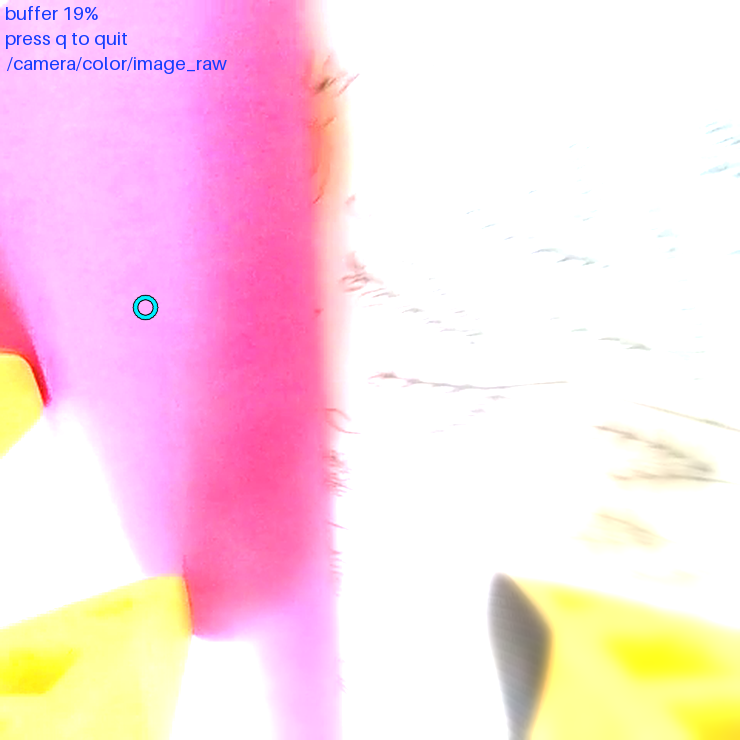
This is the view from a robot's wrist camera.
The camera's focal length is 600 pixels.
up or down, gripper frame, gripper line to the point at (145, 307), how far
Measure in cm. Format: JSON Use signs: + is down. {"down_cm": -3.6}
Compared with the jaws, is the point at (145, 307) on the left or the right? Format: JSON {"answer": "left"}
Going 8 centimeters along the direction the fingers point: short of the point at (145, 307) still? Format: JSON {"answer": false}
